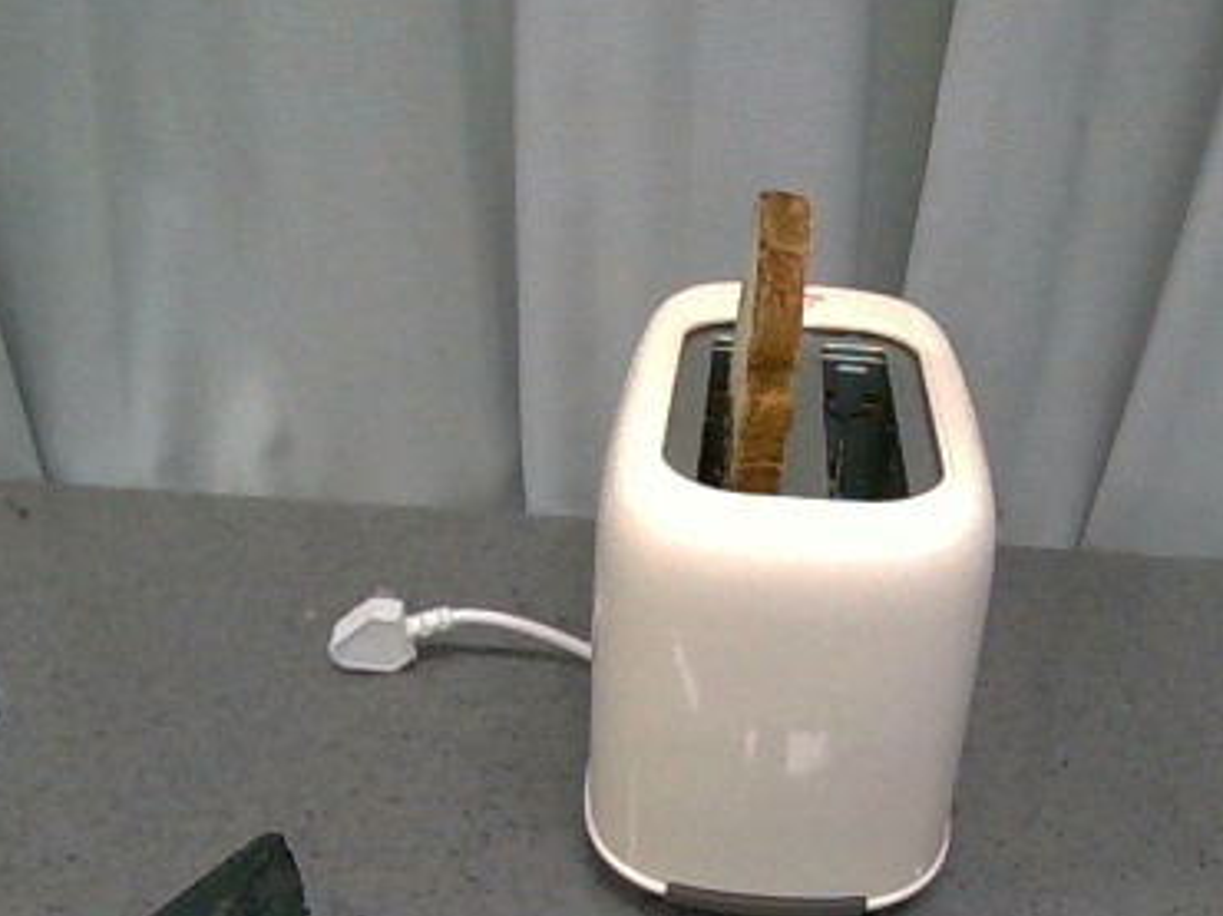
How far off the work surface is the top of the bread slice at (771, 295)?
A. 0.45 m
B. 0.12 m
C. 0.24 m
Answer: C
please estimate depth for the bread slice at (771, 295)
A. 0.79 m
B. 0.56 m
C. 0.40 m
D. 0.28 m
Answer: C
